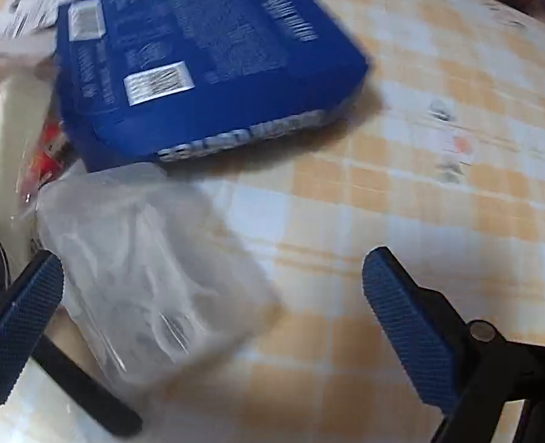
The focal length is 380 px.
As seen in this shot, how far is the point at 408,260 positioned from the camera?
170mm

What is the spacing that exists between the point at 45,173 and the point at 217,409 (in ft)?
0.425

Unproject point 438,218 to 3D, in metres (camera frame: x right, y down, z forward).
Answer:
(0.087, 0.001, 0.184)

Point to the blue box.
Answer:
[208,62]

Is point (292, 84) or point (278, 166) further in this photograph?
point (278, 166)

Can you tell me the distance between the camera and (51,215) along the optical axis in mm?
130

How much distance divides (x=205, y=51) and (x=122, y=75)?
42mm

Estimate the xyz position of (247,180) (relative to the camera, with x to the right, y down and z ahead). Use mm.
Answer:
(-12, -20, 180)

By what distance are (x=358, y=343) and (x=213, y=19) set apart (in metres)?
0.173

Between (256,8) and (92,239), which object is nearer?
(92,239)

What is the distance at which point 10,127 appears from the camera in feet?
0.395

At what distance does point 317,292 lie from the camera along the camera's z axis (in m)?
0.158

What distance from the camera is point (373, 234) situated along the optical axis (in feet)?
0.575

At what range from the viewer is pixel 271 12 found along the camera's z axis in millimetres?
184

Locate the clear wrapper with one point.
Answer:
(153, 265)

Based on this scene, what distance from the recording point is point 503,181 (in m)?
0.203

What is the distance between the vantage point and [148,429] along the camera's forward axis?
121 millimetres

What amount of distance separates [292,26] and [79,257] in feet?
0.499

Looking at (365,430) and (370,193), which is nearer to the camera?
(365,430)
